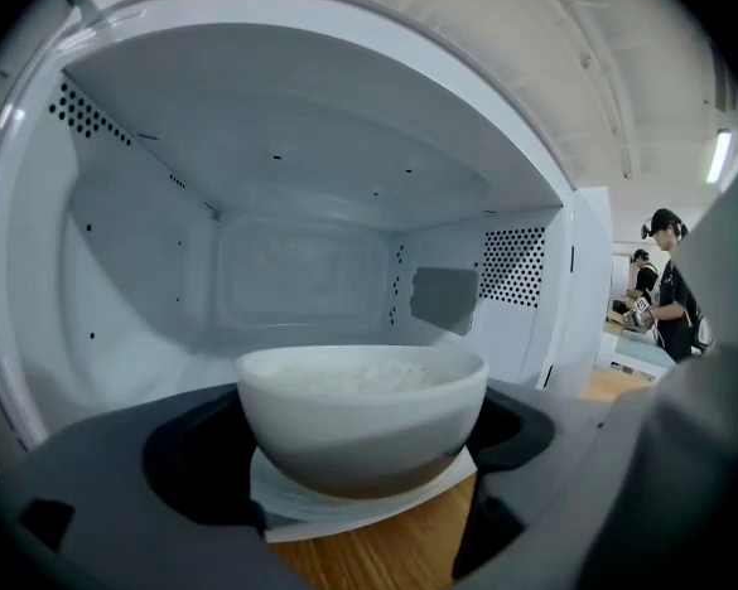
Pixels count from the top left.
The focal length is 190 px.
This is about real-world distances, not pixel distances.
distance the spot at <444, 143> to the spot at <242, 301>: 28.9 centimeters
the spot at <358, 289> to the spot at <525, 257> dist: 23.9 centimeters
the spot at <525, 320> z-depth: 13.3 centimeters
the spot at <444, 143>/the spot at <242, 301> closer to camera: the spot at <444, 143>
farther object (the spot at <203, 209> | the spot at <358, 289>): the spot at <358, 289>
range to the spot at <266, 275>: 25.5 centimeters
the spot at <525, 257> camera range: 13.3 centimeters
